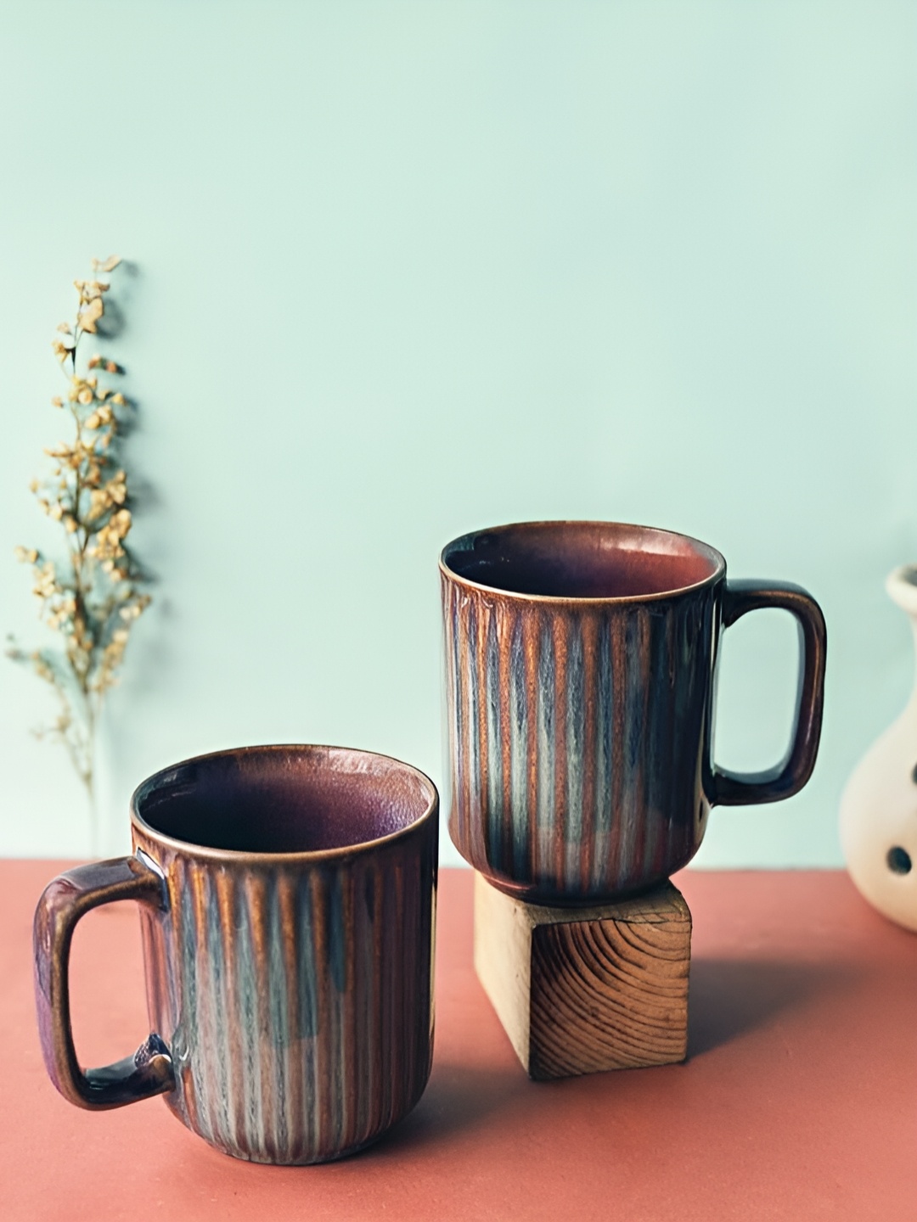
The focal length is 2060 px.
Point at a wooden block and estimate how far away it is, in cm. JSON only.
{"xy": [587, 979], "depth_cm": 62.1}
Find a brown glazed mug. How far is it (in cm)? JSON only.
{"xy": [266, 949], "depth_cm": 54.1}
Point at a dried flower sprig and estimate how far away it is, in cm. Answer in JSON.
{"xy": [91, 539], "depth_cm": 77.1}
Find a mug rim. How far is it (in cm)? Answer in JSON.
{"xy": [294, 853], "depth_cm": 56.3}
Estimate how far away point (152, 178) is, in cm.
73.4
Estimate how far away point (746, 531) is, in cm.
77.0
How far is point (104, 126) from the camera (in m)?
0.728
